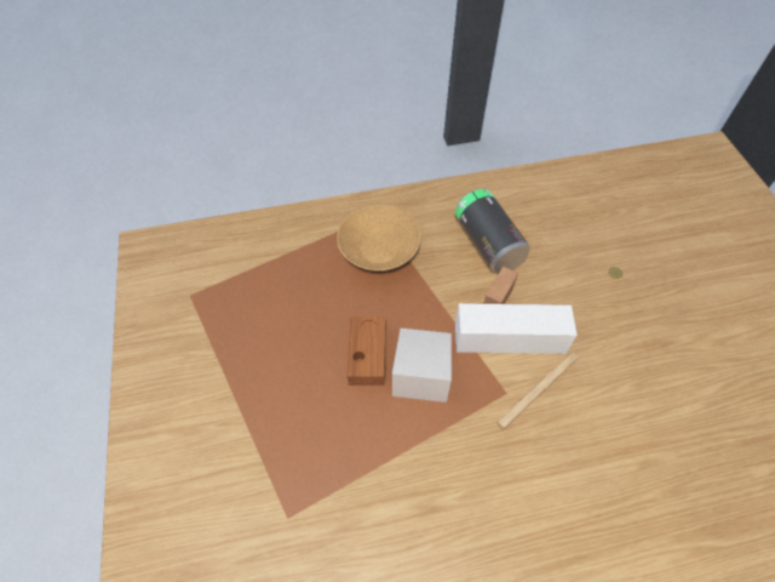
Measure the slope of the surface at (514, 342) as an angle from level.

About 90°

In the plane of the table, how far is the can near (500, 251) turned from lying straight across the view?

About 67°

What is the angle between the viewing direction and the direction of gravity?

About 33°

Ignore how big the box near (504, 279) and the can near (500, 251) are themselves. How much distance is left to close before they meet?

About 12 millimeters

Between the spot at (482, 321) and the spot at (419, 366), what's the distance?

About 107 millimeters

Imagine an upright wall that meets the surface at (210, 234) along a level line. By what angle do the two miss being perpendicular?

About 0°

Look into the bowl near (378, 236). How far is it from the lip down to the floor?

About 30 millimeters

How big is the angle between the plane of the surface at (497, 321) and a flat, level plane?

About 0°

